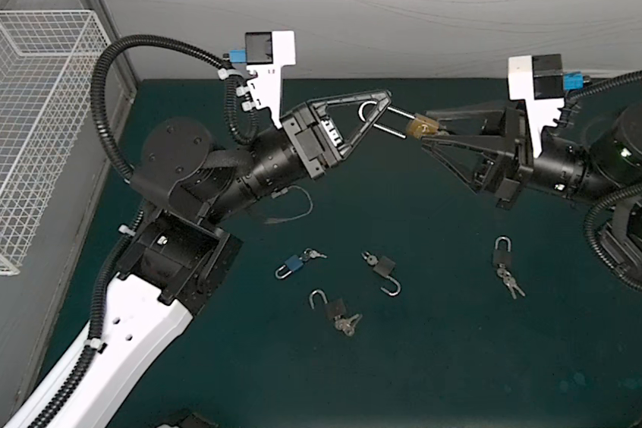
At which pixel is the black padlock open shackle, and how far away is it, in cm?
(385, 265), 95.1 cm
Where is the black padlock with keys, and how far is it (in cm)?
(337, 309), 90.3 cm
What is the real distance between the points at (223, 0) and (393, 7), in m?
0.338
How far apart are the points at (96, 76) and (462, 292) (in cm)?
68.7
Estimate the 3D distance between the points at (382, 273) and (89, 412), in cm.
57.4
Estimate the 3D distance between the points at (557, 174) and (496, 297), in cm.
46.6
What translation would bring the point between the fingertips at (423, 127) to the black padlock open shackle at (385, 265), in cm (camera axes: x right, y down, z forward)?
-3.2, 23.4, 39.6
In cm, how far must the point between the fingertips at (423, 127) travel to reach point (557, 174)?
13.5
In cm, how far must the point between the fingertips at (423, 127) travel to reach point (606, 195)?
18.6
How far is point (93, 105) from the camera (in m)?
0.420
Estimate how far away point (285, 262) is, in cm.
95.1
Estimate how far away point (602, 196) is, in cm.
53.0
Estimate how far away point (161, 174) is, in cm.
43.6
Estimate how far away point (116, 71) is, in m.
1.214
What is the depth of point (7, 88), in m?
0.780
